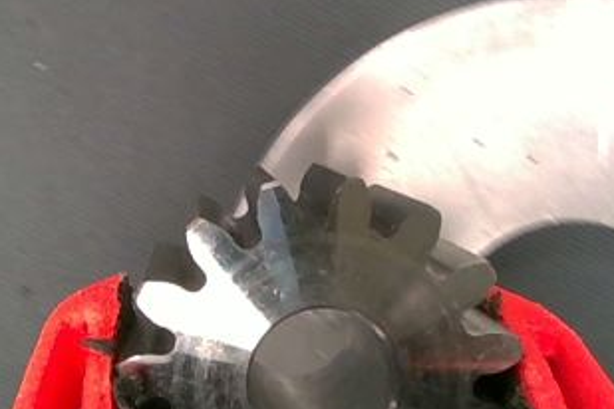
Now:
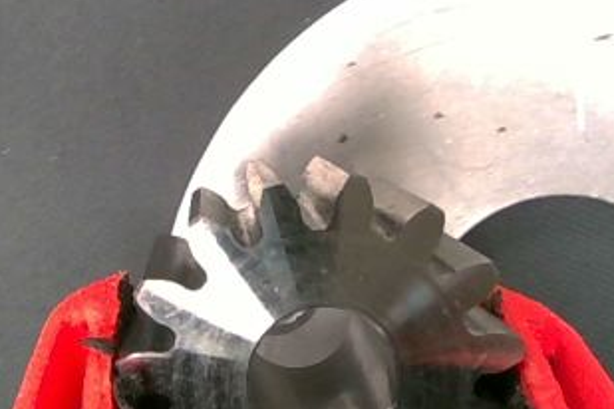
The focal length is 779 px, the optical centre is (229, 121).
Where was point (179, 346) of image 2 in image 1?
moved
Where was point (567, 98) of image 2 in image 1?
[590, 135]
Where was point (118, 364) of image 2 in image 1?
on the gripper
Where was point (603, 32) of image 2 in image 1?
out of view
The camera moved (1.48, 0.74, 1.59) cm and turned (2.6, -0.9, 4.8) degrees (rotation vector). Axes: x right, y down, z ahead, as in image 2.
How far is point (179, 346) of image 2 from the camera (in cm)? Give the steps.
Match in image 1: it moved, so can't triangulate
Depth ~ 7.7 cm
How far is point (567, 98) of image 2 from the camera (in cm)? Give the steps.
Match in image 1: (590, 135)
Lens distortion: small
With the camera's turn undone = (590, 135) rotated by (-2.6, 0.9, -4.8) degrees = (607, 140)
Shift in y = 140 - 98 = 42 px
Pixels from centre = 140 - 121 = 19 px
Depth = (focal length * move down - pixels from centre * move ahead) / shift = (779 * 0.74 - 19 * 1.59) / 42 = (576.46 - 30.21) / 42 = 546.25 / 42 = 13.0 cm
